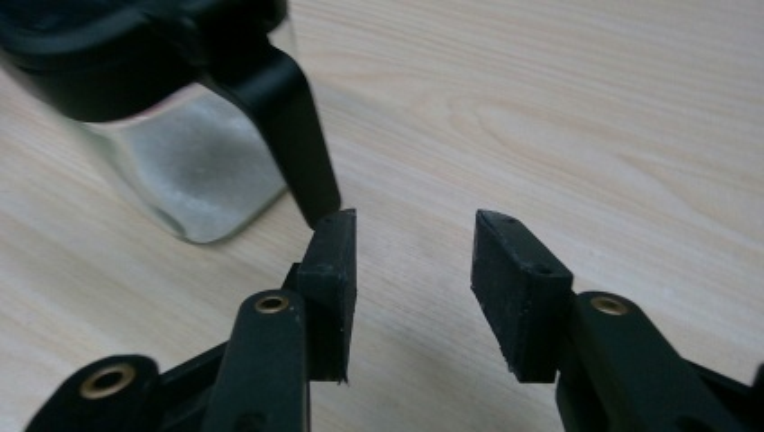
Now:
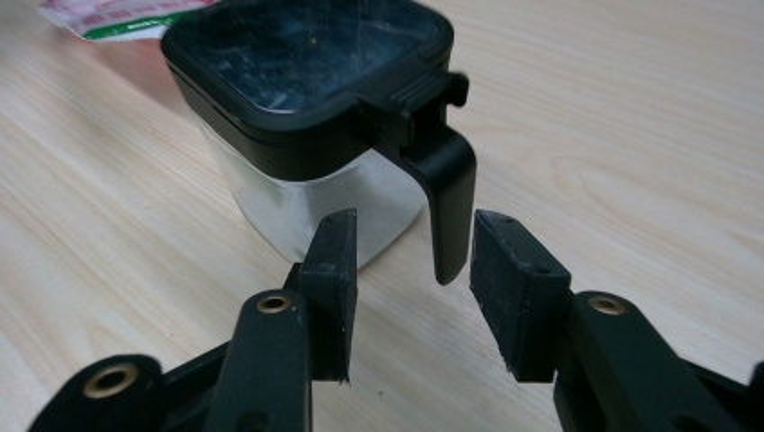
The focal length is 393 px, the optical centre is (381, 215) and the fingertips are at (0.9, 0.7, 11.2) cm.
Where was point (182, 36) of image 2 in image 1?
out of view
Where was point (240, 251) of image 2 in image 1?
[113, 225]
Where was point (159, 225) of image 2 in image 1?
[17, 208]
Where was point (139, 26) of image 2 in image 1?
out of view
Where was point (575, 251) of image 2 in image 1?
[470, 187]
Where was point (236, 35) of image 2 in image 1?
out of view
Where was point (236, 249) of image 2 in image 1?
[109, 224]
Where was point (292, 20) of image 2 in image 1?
out of view
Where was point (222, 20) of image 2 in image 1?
out of view
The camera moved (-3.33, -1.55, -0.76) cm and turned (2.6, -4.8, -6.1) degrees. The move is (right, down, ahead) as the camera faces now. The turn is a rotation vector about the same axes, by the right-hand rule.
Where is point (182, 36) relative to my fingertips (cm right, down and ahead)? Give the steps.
In image 1: out of view, so can't triangulate
Estimated depth ~ 12.1 cm
Right of the camera = (x - centre x) * depth / focal length = (182 - 381) * 12.1 / 393 = -6.1 cm
Down from the camera = (y - centre y) * depth / focal length = (36 - 215) * 12.1 / 393 = -5.5 cm
Offset = (right, down, depth) - fingertips = (-6.1, -5.5, 12.1) - (0.9, 0.7, 11.2) = (-7.0, -6.2, 0.9) cm
Between the fingers? no
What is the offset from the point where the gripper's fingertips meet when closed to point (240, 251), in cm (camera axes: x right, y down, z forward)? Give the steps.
In image 1: (113, 225)
Lens distortion: small
Without the rotation = (113, 225) rotated by (-2.6, 4.8, 6.1) degrees = (158, 216)
Parallax in x = 158 - 240 = -82 px
Pixels from centre = 158 - 381 = -223 px
Depth = (focal length * move right - pixels from centre * move ahead) / parallax = (393 * (-3.33) - (-223) * (-0.76)) / (-82) = (-1308.69 - 169.48) / (-82) = -1478.17 / (-82) = 18.0 cm
Right of the camera = (x - centre x) * depth / focal length = (240 - 381) * 18.0 / 393 = -6.5 cm
Down from the camera = (y - centre y) * depth / focal length = (251 - 215) * 18.0 / 393 = 1.6 cm
Offset = (right, down, depth) - fingertips = (-6.5, 1.6, 18.0) - (0.9, 0.7, 11.2) = (-7.4, 0.9, 6.8) cm
Between the fingers? no
